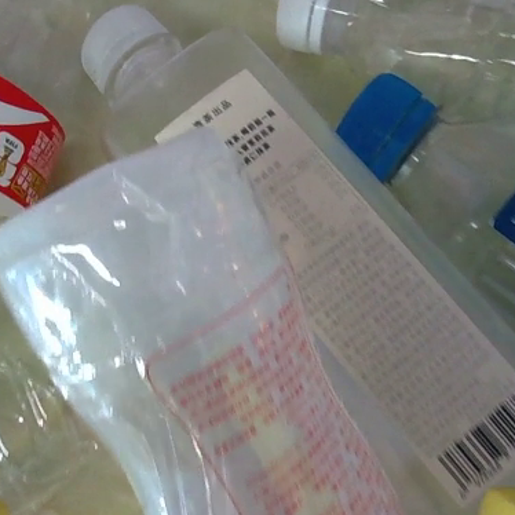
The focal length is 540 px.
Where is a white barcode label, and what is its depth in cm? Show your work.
Pixel: (473, 419)
Endpoints: (203, 100), (513, 468)
Apparent span = √((513 − 203)² + (468 − 100)²) = 481 px
Actual span ≈ 12.5 cm
Distance from the camera = focal length × actual span ÷ apparent span = 540 × 12.5 ÷ 481 = 14.0 cm
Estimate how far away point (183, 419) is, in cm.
9.4
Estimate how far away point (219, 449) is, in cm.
9.5
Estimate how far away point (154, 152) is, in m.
0.097
